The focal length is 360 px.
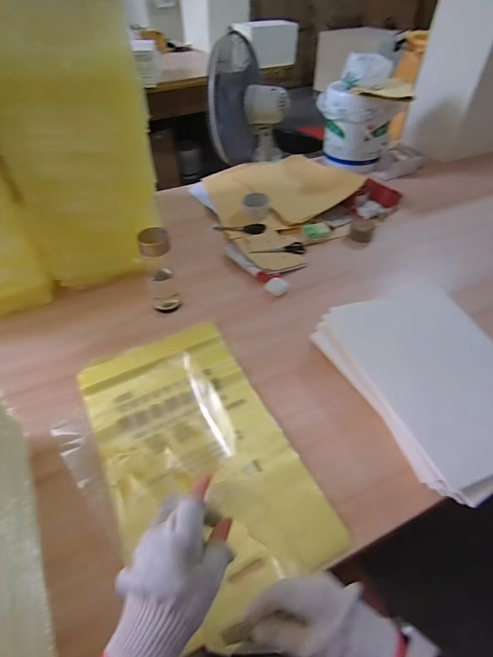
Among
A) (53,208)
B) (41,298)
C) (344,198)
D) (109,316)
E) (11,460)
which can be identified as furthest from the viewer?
(344,198)

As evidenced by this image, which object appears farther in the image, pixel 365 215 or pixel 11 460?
pixel 365 215

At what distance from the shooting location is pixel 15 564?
421mm

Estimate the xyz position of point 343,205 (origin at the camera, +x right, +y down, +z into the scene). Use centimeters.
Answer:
(30.2, -38.6, 112.2)

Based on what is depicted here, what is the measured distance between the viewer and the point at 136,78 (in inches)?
26.46

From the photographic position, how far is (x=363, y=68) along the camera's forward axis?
1159 millimetres

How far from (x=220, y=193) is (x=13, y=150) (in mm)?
687

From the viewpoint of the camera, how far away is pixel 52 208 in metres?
0.750

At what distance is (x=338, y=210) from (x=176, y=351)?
2.339 feet

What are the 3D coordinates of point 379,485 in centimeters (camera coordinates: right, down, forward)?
(20.8, 24.6, 56.3)

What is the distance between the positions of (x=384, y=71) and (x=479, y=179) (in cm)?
52.0

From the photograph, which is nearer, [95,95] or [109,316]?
[95,95]

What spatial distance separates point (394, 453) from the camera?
1.952 ft

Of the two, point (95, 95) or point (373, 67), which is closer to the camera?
point (95, 95)

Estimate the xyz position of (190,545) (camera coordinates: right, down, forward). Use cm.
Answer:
(-4.8, 18.7, 30.9)

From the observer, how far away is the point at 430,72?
4.183 ft

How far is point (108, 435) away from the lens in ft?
2.031

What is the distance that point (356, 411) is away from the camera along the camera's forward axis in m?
0.634

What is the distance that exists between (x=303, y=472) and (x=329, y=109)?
1.196 meters

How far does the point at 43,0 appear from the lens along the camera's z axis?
0.533 m

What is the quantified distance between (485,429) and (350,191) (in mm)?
739

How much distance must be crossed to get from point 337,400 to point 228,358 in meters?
0.231

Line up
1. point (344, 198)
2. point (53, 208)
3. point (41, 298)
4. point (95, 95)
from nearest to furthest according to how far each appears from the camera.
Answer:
1. point (95, 95)
2. point (53, 208)
3. point (41, 298)
4. point (344, 198)
